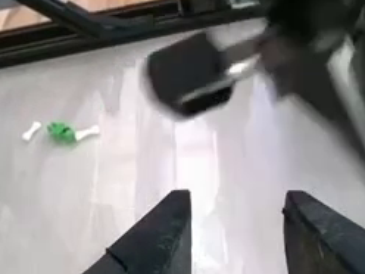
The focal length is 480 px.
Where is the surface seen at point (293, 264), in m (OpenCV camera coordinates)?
(0.023, 0.026, 0.097)

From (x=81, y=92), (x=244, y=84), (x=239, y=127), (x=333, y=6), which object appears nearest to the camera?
(x=333, y=6)

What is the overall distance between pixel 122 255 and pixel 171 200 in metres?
0.027

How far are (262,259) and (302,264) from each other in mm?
262

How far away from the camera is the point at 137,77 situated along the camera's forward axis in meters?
0.551

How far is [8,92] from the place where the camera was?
58.7 cm

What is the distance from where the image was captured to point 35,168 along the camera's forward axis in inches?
18.48

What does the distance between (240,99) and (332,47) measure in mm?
261

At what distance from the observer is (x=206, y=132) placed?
45.8cm

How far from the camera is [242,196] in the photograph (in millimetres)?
391

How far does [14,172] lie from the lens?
18.53 inches

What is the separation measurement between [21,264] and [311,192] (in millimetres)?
238

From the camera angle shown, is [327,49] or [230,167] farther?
[230,167]

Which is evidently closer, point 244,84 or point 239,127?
point 239,127

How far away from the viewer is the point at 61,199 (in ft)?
1.415

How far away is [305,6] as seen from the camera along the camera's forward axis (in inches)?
8.41

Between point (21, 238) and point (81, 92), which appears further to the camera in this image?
point (81, 92)

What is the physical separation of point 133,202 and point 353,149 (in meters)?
0.229

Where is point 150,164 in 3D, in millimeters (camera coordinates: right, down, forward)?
(-28, 25, 441)

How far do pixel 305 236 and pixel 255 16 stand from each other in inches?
21.18

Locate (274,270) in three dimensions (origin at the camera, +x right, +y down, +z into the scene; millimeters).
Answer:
(65, 94, 335)

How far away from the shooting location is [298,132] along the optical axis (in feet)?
1.420

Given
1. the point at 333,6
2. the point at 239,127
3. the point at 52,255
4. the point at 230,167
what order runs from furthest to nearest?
1. the point at 239,127
2. the point at 230,167
3. the point at 52,255
4. the point at 333,6
